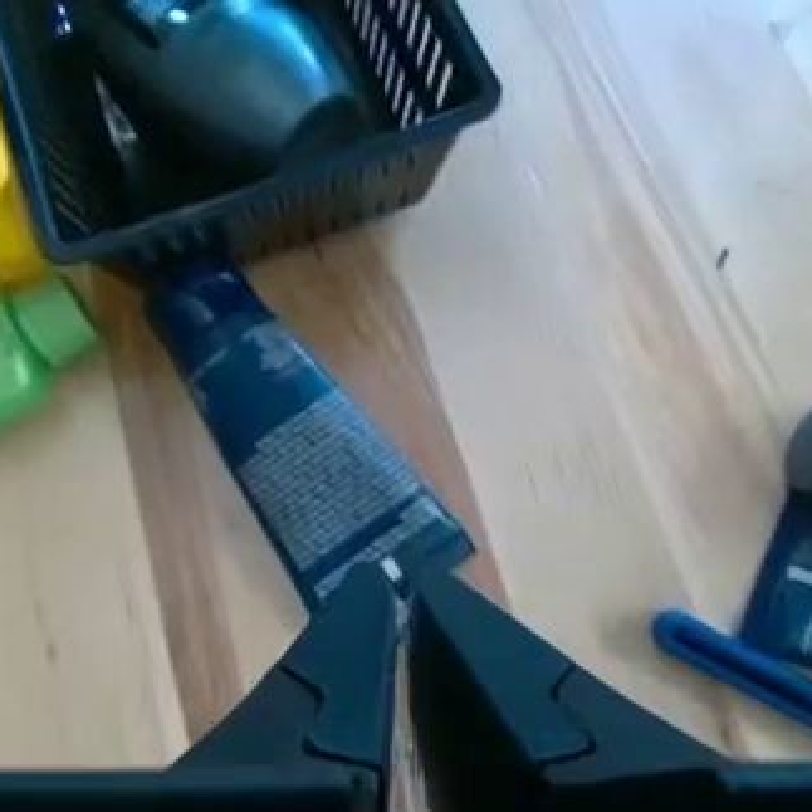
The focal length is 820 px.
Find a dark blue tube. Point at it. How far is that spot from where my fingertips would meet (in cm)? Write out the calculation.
Where the fingertips would meet: pixel (408, 591), depth ≈ 10.9 cm
Dark blue tube: pixel (345, 504), depth ≈ 20.5 cm
Ahead = object depth - fingertip depth = 20.5 - 10.9 = 9.6 cm
Right of the fingertips ≈ -0.7 cm
Down from the fingertips ≈ -0.6 cm
Total distance = √(ahead² + right² + down²) = √(9.6² + (-0.7)² + (-0.6)²) = 9.6 cm
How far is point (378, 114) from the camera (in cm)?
24.0
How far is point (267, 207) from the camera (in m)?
0.196
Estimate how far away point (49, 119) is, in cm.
21.3
